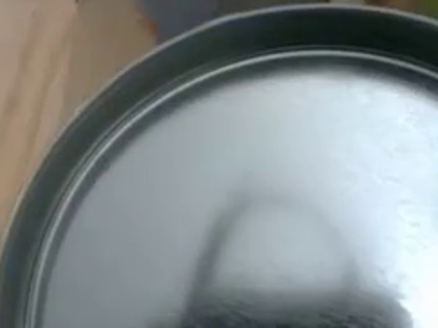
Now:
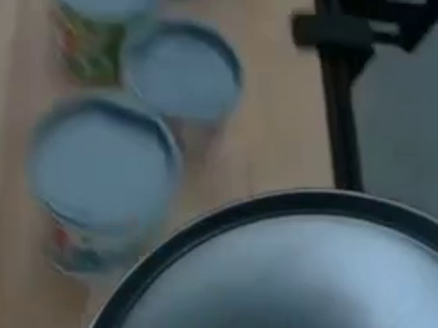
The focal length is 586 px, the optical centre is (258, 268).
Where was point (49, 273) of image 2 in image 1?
out of view
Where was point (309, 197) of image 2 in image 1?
moved
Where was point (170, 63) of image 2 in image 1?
out of view
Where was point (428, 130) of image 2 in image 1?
out of view
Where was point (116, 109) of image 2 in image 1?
out of view
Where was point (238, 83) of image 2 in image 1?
out of view
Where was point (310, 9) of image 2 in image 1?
out of view
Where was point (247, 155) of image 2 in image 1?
out of view
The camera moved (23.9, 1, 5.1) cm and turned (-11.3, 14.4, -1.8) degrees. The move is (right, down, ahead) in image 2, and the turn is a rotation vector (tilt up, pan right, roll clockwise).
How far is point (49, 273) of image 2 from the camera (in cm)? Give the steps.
Match in image 1: out of view, so can't triangulate
Estimated depth: about 31.3 cm
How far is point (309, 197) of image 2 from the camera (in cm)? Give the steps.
Match in image 1: it moved, so can't triangulate
Estimated depth: about 8.9 cm
